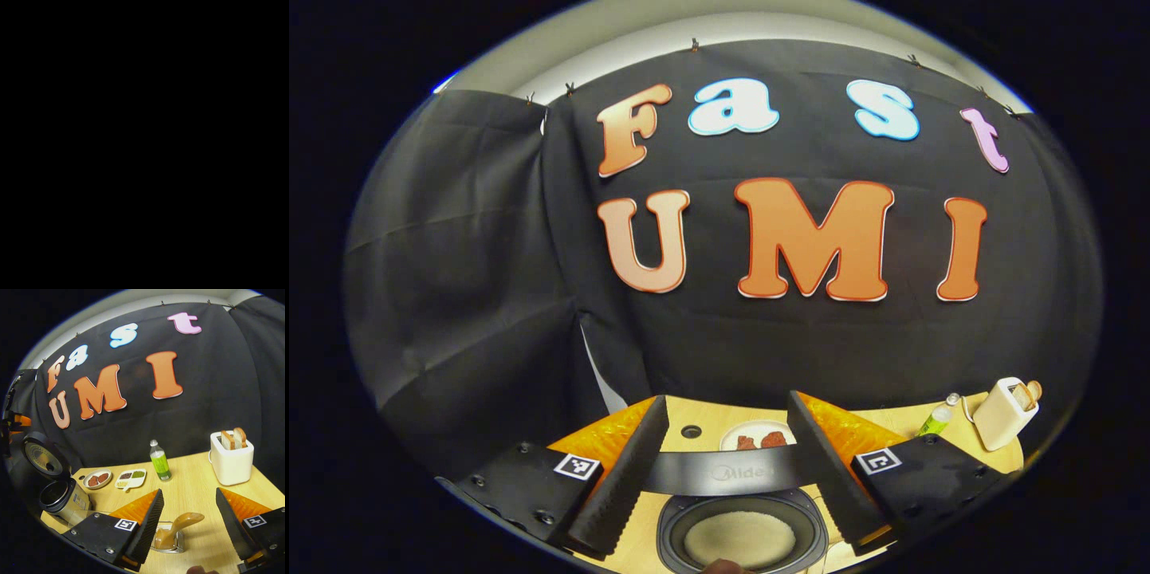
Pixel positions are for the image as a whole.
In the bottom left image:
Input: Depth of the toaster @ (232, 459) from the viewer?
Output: 30.4 centimeters
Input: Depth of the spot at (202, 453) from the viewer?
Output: 66.7 centimeters
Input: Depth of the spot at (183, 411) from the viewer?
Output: 67.8 centimeters
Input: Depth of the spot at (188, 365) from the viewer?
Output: 59.0 centimeters
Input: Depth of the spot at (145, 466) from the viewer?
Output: 74.3 centimeters
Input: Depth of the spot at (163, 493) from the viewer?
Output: 45.5 centimeters
